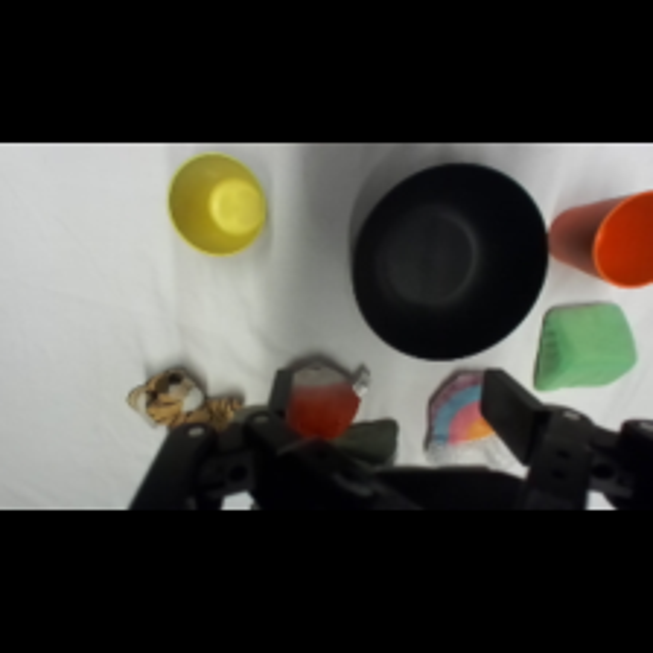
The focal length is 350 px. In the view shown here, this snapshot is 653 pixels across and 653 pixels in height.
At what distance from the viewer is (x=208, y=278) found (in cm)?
38.0

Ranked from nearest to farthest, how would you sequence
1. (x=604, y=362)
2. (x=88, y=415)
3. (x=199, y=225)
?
(x=199, y=225), (x=604, y=362), (x=88, y=415)

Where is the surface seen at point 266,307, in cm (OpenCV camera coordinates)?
(-6.8, -2.6, 39.1)

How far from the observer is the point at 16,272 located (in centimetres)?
37.6

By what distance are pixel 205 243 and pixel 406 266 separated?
0.203 m

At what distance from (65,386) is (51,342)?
0.181 ft

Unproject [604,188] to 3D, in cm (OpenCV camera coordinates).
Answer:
(28.2, -14.6, 35.9)

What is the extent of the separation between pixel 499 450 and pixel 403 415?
0.423ft

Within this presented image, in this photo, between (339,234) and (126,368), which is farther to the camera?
(126,368)

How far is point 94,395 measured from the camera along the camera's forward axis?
0.421 metres

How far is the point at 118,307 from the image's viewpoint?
389 millimetres

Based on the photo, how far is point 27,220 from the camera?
36.1 cm

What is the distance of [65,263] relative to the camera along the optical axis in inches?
14.74

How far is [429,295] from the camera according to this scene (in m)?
0.382

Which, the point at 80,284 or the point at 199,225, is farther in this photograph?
the point at 80,284

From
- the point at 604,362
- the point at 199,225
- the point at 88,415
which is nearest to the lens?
the point at 199,225

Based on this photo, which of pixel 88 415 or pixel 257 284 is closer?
pixel 257 284

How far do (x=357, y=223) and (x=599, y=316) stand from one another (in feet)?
0.928

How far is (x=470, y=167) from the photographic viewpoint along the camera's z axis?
0.974 feet

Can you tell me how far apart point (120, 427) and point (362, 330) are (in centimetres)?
32.0

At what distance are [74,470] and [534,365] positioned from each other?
0.588 m

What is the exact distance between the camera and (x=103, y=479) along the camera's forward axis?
1.503 ft

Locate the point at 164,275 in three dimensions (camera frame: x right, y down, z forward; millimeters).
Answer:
(-175, -60, 379)
